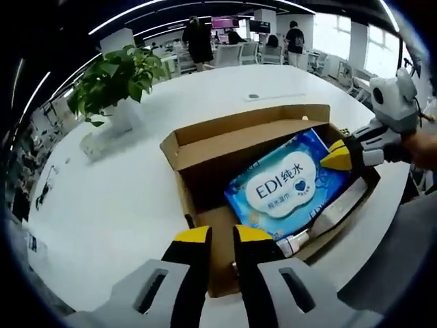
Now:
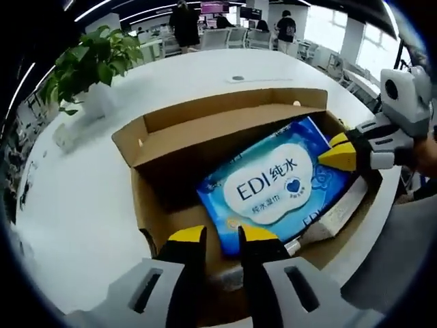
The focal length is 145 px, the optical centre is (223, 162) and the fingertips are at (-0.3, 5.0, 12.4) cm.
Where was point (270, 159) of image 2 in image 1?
[282, 165]
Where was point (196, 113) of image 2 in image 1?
[221, 129]
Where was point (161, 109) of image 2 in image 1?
[190, 126]
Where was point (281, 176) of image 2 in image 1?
[290, 178]
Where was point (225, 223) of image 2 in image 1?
[247, 217]
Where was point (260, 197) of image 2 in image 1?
[274, 195]
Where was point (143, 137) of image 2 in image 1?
[177, 149]
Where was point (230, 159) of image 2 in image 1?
[250, 166]
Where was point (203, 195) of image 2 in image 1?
[229, 196]
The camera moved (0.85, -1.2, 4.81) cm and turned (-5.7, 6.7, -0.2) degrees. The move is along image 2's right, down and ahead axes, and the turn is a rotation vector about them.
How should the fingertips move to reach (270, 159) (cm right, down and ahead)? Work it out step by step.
In image 1: (282, 165)
Lens distortion: small
With the camera's turn undone = (282, 165) rotated by (5.7, -6.7, 0.2) degrees = (263, 151)
Parallax in y = 151 − 159 = -8 px, too small to triangulate
Estimated depth ≈ 15.4 cm
Right of the camera ≈ 5.2 cm
Down from the camera ≈ -0.3 cm
Offset = (right, down, depth) − fingertips = (5.2, -0.3, 15.4) − (-0.3, 5.0, 12.4) = (5.5, -5.3, 3.0) cm
Is that point where the fingertips would close? no
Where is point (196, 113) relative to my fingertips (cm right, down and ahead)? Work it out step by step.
In image 1: (221, 129)
Lens distortion: small
With the camera's turn undone = (221, 129) rotated by (5.7, -6.7, 0.2) degrees = (204, 113)
Parallax in x = 204 − 196 = 8 px, too small to triangulate
Estimated depth ≈ 26.7 cm
Right of the camera ≈ -5.2 cm
Down from the camera ≈ -9.6 cm
Offset = (right, down, depth) − fingertips = (-5.2, -9.6, 26.7) − (-0.3, 5.0, 12.4) = (-4.9, -14.6, 14.3) cm
Is that point where the fingertips would close? no
